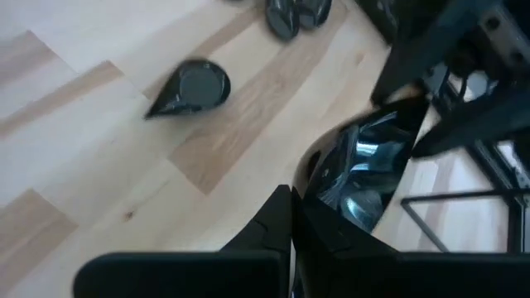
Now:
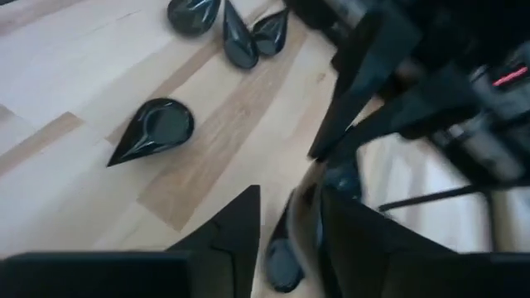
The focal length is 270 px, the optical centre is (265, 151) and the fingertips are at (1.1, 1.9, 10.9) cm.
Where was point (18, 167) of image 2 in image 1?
[58, 110]
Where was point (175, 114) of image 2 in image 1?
[212, 77]
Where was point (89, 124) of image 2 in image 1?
[126, 76]
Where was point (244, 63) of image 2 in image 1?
[284, 33]
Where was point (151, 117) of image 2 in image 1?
[188, 77]
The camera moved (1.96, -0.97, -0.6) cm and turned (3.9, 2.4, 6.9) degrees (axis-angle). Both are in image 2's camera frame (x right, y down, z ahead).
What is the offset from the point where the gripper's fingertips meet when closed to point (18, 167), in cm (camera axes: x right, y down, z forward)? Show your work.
In image 1: (58, 110)
Lens distortion: small
Corrected for the turn = (58, 110) rotated by (-3.9, -2.4, -6.9) degrees = (38, 154)
Disparity in x = 38 - 18 = 20 px
Pixels from centre = 38 - 265 = -227 px
Depth = (focal length × move right - pixels from centre × move ahead) / disparity = (270 × 1.96 - (-227) × (-0.6)) / 20 = (529.2 - 136.2) / 20 = 393 / 20 = 19.6 cm
Right of the camera ≈ -18.2 cm
Down from the camera ≈ 1.2 cm
Offset = (right, down, depth) - fingertips = (-18.2, 1.2, 19.6) - (1.1, 1.9, 10.9) = (-19.3, -0.7, 8.7) cm
Would closing now pinch that exact spot? no
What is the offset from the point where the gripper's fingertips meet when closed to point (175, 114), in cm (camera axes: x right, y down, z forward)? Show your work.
In image 1: (212, 77)
Lens distortion: small
Corrected for the turn = (212, 77) rotated by (-3.9, -2.4, -6.9) degrees = (194, 103)
Disparity in x = 194 - 175 = 19 px
Pixels from centre = 194 - 265 = -71 px
Depth = (focal length × move right - pixels from centre × move ahead) / disparity = (270 × 1.96 - (-71) × (-0.6)) / 19 = (529.2 - 42.6) / 19 = 486.6 / 19 = 25.6 cm
Right of the camera = (x - centre x) × depth / focal length = (175 - 265) × 25.6 / 270 = -8.5 cm
Down from the camera = (y - centre y) × depth / focal length = (114 - 151) × 25.6 / 270 = -3.5 cm
Offset = (right, down, depth) - fingertips = (-8.5, -3.5, 25.6) - (1.1, 1.9, 10.9) = (-9.6, -5.4, 14.7) cm
Would closing now pinch that exact spot? no
